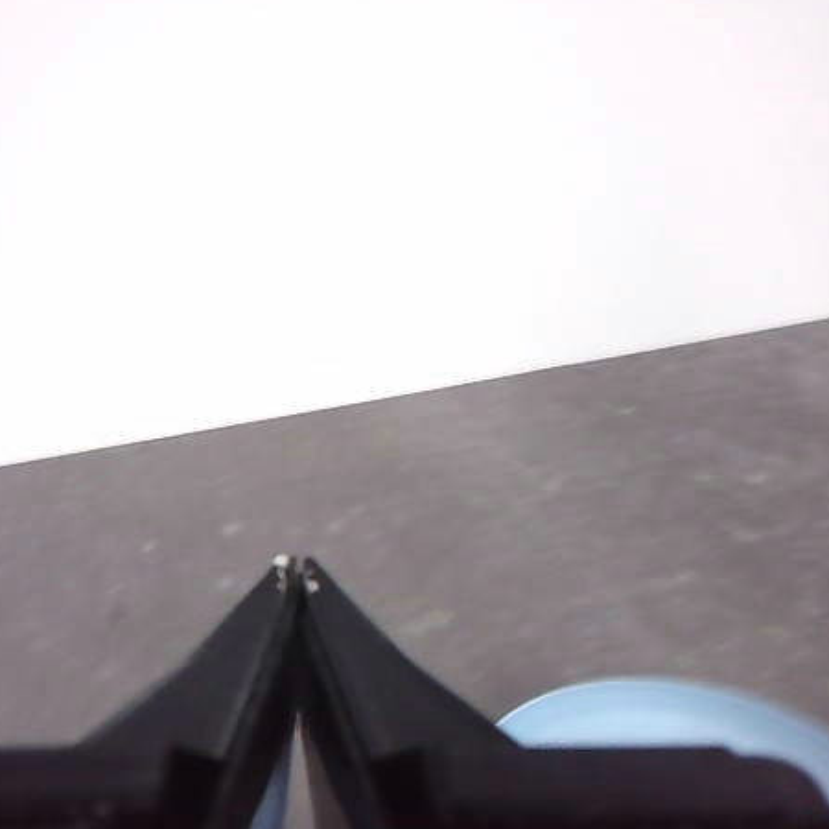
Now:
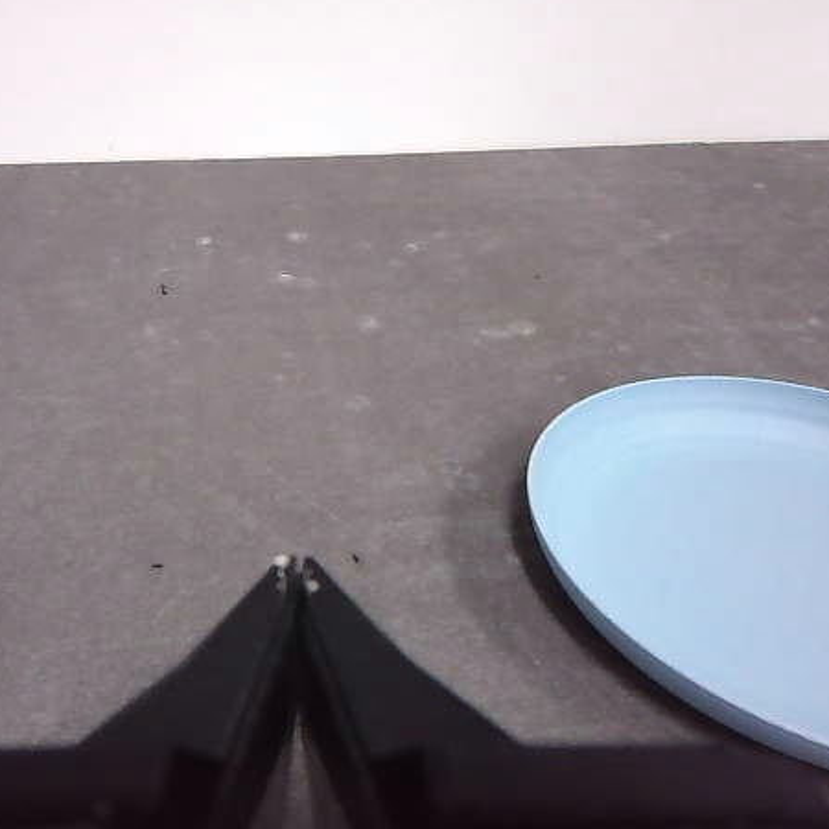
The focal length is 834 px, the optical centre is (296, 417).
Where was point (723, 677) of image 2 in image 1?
out of view
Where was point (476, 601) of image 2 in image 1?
out of view
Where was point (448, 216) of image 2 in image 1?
[365, 486]
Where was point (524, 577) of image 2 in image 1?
out of view
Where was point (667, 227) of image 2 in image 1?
[555, 475]
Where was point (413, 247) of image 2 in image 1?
[336, 530]
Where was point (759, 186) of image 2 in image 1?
[632, 414]
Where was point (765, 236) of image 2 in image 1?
[639, 475]
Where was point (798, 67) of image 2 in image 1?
[649, 295]
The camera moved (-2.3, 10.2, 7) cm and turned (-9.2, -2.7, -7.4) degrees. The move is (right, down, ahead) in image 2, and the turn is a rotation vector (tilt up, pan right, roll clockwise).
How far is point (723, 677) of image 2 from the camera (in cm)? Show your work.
Same point in image 1: out of view, so can't triangulate
Depth ~ 25.8 cm
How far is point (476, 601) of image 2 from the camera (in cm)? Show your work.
Same point in image 1: out of view, so can't triangulate
Depth ~ 28.8 cm
